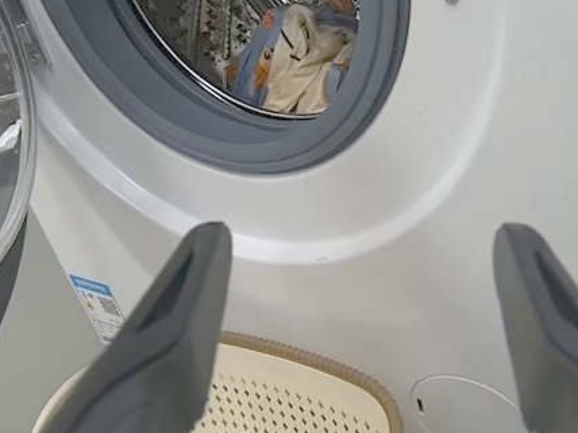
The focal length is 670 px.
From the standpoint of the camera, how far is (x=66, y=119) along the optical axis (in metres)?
0.601

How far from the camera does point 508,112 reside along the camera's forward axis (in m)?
0.361

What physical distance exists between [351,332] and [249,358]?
4.16 inches

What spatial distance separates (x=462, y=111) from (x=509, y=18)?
7.4 cm

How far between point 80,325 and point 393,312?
532 mm

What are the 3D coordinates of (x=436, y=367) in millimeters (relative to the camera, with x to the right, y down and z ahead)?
(115, 117, 525)

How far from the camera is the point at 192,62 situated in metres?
0.612

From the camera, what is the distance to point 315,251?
530 millimetres

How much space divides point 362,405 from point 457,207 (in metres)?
0.201

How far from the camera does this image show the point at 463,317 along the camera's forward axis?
1.562 feet

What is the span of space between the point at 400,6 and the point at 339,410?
1.116ft

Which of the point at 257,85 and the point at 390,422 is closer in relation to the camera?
the point at 390,422

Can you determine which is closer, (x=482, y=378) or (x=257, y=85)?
(x=482, y=378)

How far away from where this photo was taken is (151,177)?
1.949 ft

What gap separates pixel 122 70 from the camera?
556 millimetres

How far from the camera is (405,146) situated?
0.436 meters

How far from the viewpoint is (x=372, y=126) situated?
1.459ft

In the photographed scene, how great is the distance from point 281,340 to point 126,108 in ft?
0.804

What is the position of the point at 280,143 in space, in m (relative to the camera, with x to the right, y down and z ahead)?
(-0.006, -0.055, 0.499)

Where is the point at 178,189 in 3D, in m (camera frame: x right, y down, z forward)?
(-0.095, -0.024, 0.587)

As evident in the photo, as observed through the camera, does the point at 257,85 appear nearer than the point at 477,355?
No
